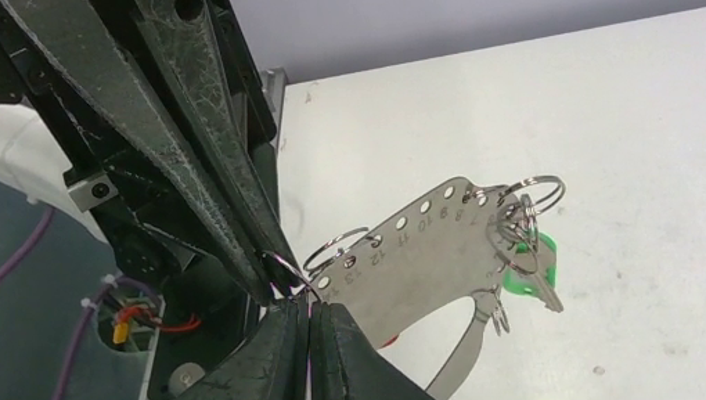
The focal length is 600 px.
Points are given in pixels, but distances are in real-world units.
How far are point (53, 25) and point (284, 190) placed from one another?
41.3 centimetres

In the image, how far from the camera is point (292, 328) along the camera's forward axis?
124 mm

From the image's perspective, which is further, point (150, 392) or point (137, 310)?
point (137, 310)

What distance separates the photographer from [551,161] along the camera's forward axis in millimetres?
519

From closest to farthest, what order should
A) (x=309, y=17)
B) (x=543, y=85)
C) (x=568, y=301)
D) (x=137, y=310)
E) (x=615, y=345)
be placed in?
(x=615, y=345) → (x=568, y=301) → (x=137, y=310) → (x=543, y=85) → (x=309, y=17)

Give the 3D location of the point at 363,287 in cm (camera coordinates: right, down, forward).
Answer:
(0.3, 2.6, 17.8)

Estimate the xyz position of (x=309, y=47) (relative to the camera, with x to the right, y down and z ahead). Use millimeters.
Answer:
(-48, -164, 661)

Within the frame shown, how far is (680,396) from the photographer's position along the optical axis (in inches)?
14.61

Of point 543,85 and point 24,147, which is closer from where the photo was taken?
point 24,147

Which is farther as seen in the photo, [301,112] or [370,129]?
[301,112]

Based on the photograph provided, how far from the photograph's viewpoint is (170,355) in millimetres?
457

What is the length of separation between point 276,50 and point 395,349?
37.4cm

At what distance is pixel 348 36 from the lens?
0.65 meters

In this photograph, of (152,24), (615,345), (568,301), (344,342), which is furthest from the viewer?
(568,301)

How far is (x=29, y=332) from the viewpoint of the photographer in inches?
20.04

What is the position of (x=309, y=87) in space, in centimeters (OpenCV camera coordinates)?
(-4.8, -12.0, 65.7)

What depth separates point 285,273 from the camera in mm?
156

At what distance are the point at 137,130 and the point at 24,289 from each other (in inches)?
18.75

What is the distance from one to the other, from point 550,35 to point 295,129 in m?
0.29

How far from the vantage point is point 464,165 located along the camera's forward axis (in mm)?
536

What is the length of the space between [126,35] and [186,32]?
1.6cm

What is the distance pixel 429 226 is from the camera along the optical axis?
0.19 meters

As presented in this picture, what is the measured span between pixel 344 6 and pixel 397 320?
1.622 ft
